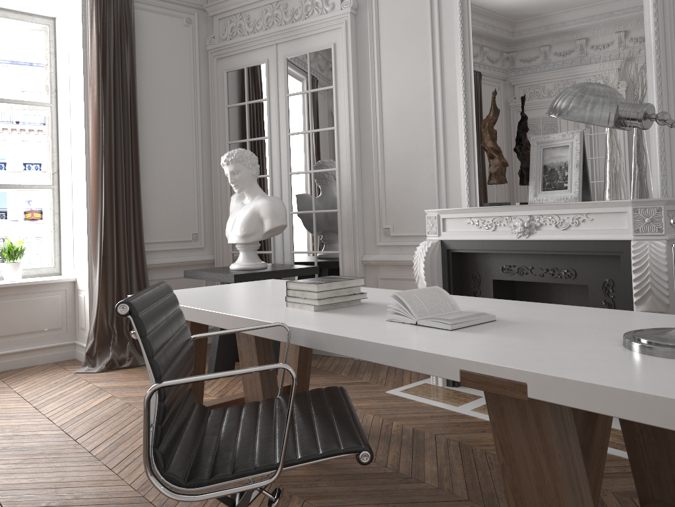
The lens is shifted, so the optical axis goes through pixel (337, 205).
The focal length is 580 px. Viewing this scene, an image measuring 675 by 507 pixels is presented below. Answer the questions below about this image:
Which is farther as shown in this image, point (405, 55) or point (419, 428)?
point (405, 55)

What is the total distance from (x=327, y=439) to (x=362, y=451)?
102mm

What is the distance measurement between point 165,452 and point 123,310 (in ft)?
1.13

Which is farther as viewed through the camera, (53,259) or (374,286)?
(53,259)

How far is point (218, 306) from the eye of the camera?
2.43 m

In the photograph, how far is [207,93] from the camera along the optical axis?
18.1 ft

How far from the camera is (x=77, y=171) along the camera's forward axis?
16.1 ft

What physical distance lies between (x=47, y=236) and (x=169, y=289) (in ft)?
22.4

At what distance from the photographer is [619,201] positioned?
290 cm

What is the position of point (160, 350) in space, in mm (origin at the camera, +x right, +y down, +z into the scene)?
(-432, 353, 1423)

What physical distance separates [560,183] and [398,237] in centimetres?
134

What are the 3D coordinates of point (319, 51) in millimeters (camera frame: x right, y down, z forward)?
(-149, -1271, 4785)

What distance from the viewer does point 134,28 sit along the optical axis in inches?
197

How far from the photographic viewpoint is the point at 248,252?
14.4 ft

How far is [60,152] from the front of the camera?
17.2 feet

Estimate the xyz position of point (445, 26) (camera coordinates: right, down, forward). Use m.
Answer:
(0.78, -1.31, 4.24)

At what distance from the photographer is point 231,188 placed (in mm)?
5323

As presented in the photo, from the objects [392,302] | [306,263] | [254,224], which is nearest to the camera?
[392,302]

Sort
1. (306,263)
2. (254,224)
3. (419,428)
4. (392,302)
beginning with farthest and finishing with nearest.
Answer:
1. (306,263)
2. (254,224)
3. (419,428)
4. (392,302)

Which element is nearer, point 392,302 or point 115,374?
point 392,302

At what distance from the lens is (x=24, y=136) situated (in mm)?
7634

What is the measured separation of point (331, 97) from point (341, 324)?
3.08 m

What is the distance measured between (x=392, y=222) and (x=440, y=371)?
120 inches
